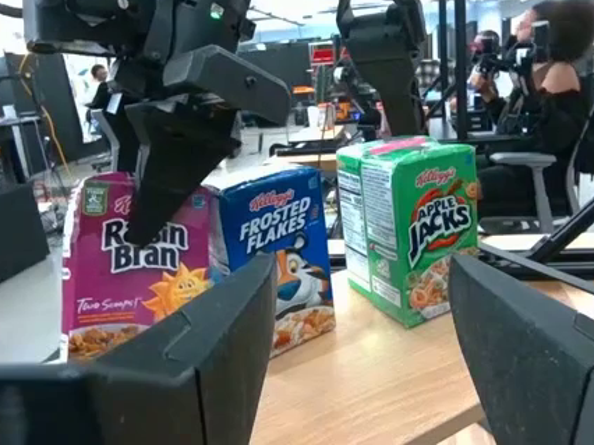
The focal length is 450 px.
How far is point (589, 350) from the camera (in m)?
0.06
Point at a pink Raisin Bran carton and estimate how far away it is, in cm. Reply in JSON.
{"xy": [131, 283], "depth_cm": 25.2}
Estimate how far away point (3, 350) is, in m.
2.26
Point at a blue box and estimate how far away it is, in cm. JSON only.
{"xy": [267, 221], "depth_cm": 28.6}
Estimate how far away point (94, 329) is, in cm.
24.4
